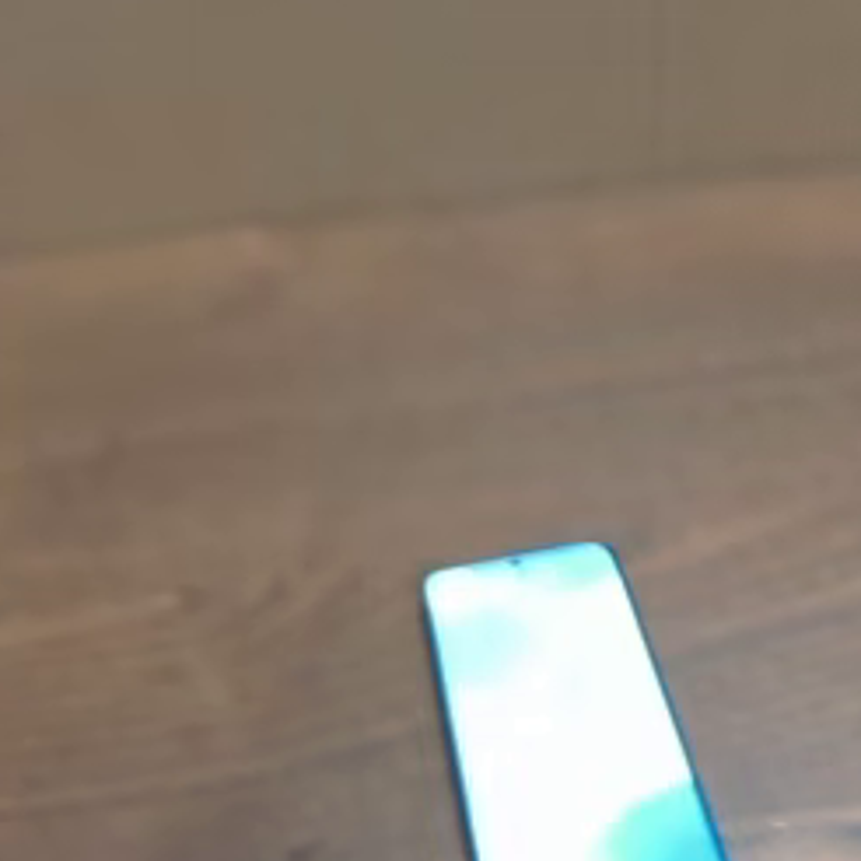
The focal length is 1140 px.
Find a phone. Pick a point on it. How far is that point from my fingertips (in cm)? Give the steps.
Where the fingertips would meet: at (464, 681), depth ≈ 9.5 cm
Phone: at (593, 831), depth ≈ 34.9 cm
Forward = object depth − fingertip depth = 34.9 − 9.5 = 25.4 cm
Right of the fingertips ≈ 3.7 cm
Down from the fingertips ≈ 13.7 cm
Total distance = √(forward² + right² + down²) = √(25.4² + 3.7² + 13.7²) = 29.1 cm
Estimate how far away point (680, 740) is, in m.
0.375
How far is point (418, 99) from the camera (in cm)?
61.9
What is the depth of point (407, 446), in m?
0.497
